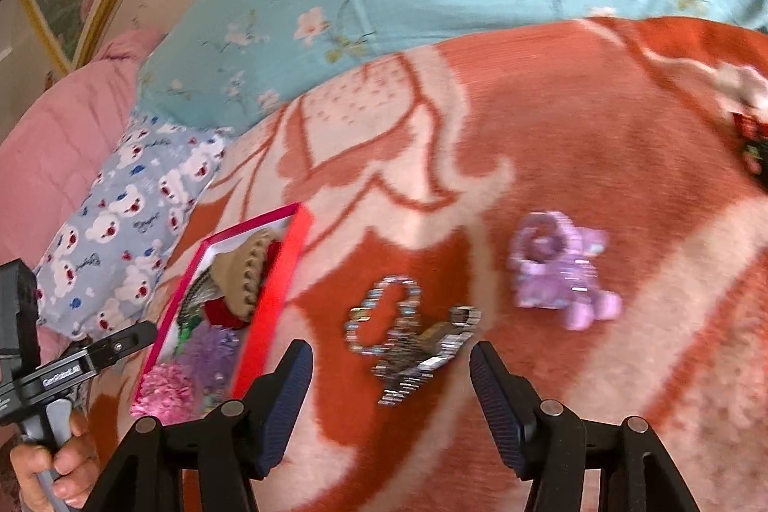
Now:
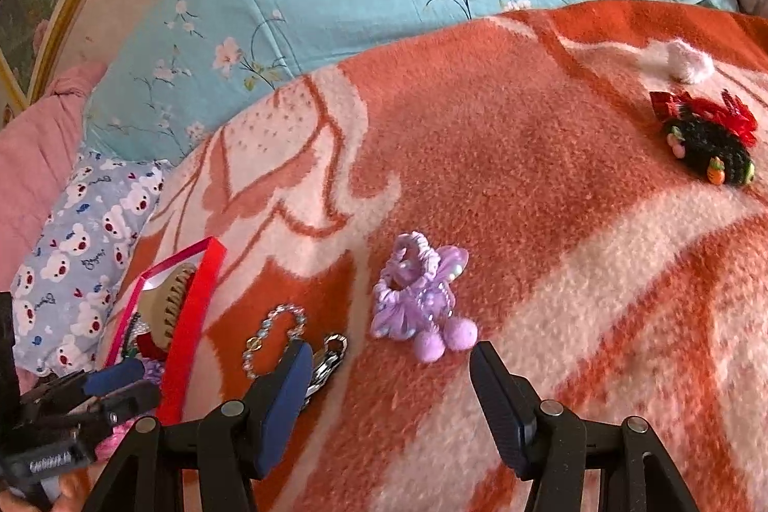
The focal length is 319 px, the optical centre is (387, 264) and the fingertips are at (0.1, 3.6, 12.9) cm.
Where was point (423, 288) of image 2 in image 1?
[565, 263]
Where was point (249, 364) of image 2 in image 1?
[354, 335]
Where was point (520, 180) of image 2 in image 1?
[632, 176]
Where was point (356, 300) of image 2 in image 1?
[479, 274]
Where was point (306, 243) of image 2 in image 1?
[411, 216]
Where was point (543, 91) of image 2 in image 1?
[640, 98]
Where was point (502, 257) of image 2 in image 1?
[626, 241]
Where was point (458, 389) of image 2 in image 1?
[599, 357]
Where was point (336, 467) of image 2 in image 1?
[475, 440]
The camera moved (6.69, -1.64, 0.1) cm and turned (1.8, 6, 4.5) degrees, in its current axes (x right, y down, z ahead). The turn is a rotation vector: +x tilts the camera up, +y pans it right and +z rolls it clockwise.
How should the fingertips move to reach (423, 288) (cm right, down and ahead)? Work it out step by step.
Same point in image 1: (565, 263)
Lens distortion: too large to triangulate
Depth ≈ 17.4 cm
Right of the camera = (x - centre x) · depth / focal length = (423 - 387) · 17.4 / 319 = 2.0 cm
Down from the camera = (y - centre y) · depth / focal length = (288 - 264) · 17.4 / 319 = 1.3 cm
From the fingertips = (right, down, depth) - fingertips = (2.0, 1.3, 17.4) - (0.1, 3.6, 12.9) = (1.9, -2.3, 4.5) cm
Would closing now pinch that exact spot? no
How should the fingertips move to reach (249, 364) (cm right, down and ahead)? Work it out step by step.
Same point in image 1: (354, 335)
Lens distortion: too large to triangulate
Depth ≈ 23.7 cm
Right of the camera ≈ -11.5 cm
Down from the camera ≈ 8.3 cm
From the fingertips = (right, down, depth) - fingertips = (-11.5, 8.3, 23.7) - (0.1, 3.6, 12.9) = (-11.6, 4.7, 10.8) cm
Would closing now pinch that exact spot? no
